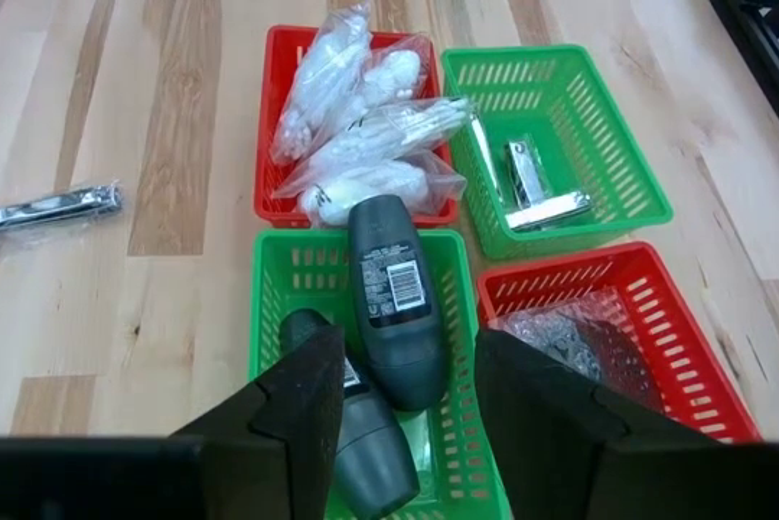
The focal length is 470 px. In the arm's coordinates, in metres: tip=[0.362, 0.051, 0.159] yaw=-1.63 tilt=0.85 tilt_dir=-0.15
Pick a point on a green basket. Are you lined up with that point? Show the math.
Green basket: at (535, 91)
Where the gripper would land if it went straight down: (357, 428)
Offset right in the image ≈ 0.141 m
Offset up in the image ≈ 0.257 m
Image right, in the arm's axes = (cos(yaw), sin(yaw)) = (cos(-1.63), sin(-1.63)) = (-0.059, -0.998)
Image up, in the arm's axes = (-sin(yaw), cos(yaw)) = (0.998, -0.059)
Move = offset right * image right + offset up * image up = 0.141 * (-0.059, -0.998) + 0.257 * (0.998, -0.059) = (0.248, -0.156) m
Target = tip + move = (0.362, 0.051) + (0.248, -0.156) = (0.610, -0.105) m
Distance to move = sqrt(0.248^2 + (-0.156)^2) = 0.293 m
Lined up (within 0.02 m)? 0.293 >= 0.02, so no
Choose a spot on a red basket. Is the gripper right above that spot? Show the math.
Red basket: at (289, 41)
Where the gripper would land if it went straight down: (357, 428)
Offset right in the image ≈ -0.051 m
Offset up in the image ≈ 0.250 m
Image right, in the arm's axes = (cos(yaw), sin(yaw)) = (cos(-1.63), sin(-1.63)) = (-0.059, -0.998)
Image up, in the arm's axes = (-sin(yaw), cos(yaw)) = (0.998, -0.059)
Move = offset right * image right + offset up * image up = -0.051 * (-0.059, -0.998) + 0.250 * (0.998, -0.059) = (0.253, 0.036) m
Target = tip + move = (0.362, 0.051) + (0.253, 0.036) = (0.615, 0.087) m
Distance to move = sqrt(0.253^2 + 0.036^2) = 0.256 m
Lined up (within 0.02 m)? 0.256 >= 0.02, so no
